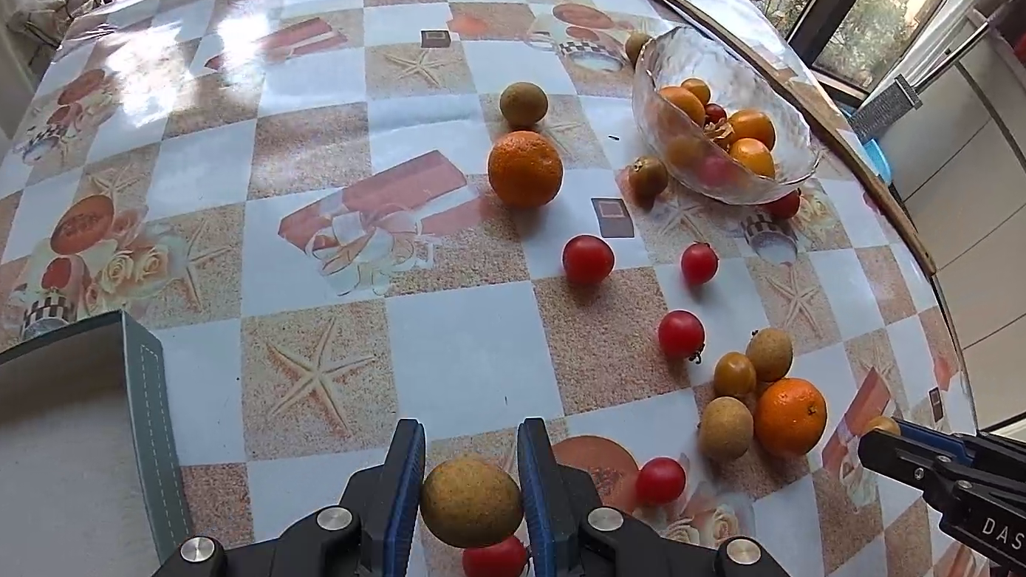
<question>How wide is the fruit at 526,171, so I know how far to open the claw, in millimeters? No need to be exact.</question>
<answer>35 mm.</answer>
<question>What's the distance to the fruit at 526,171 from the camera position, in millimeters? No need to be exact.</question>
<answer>196 mm.</answer>
